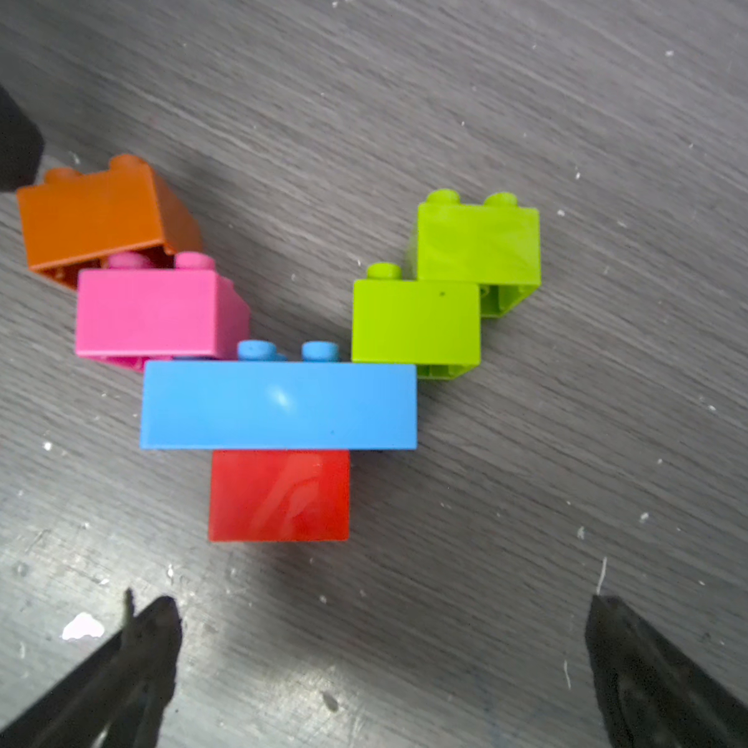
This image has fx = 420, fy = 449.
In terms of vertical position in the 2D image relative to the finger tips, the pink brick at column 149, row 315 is further up.
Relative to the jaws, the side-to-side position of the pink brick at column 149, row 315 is 2.3 in to the left.
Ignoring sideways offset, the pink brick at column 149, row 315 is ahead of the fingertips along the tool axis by 1.1 in.
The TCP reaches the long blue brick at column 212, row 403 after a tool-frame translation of 1.7 in to the left, 1.6 in up and 0.8 in forward.
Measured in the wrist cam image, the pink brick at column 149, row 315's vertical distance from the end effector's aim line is 2.2 in up.
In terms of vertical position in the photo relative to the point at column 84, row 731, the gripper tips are further up.
